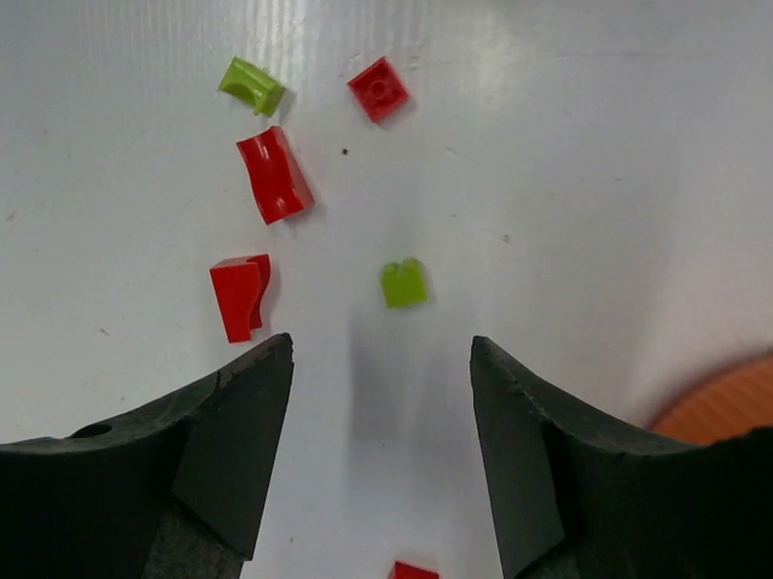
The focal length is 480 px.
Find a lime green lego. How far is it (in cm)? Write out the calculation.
Position in the image: (248, 83)
Edges: (226, 73), (278, 103)
Apparent span = √((278 − 226)² + (103 − 73)²) = 60 px
Actual span ≈ 2.0 cm
Distance = focal length × actual span ÷ apparent span = 480 × 2.0 ÷ 60 = 16.0 cm
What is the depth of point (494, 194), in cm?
18.3
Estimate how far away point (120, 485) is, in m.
0.060
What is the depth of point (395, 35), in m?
0.168
